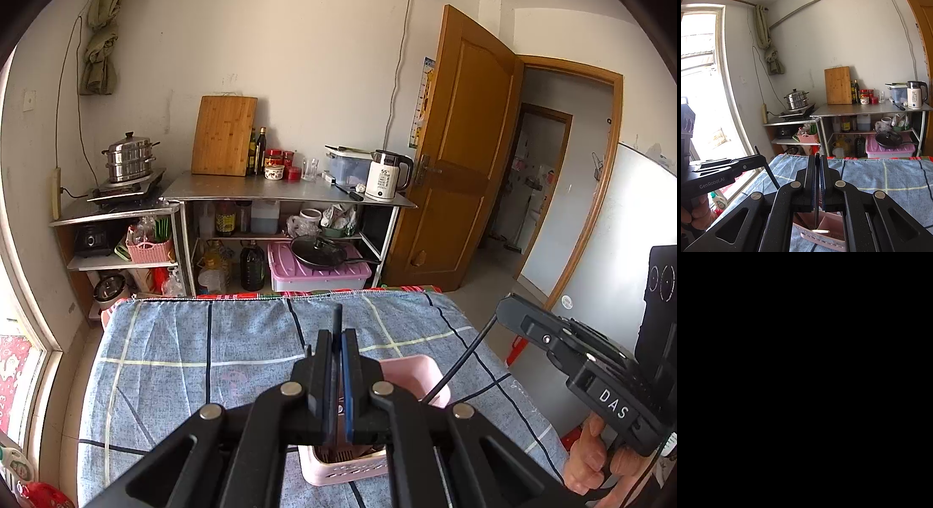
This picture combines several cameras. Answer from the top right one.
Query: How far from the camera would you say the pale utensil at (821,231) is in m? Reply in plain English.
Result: The z-distance from the camera to the pale utensil at (821,231) is 0.18 m.
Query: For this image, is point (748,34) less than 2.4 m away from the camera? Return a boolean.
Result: true
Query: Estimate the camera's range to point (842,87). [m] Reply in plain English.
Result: The depth of point (842,87) is 1.36 m.
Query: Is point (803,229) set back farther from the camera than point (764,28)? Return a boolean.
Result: false
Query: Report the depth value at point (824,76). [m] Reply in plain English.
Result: Measured from the camera, point (824,76) is 1.46 m away.
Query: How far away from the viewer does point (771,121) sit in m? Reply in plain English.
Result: The picture puts point (771,121) at a depth of 1.51 m.
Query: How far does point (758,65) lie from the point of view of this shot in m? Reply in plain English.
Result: Point (758,65) is at a depth of 1.38 m.
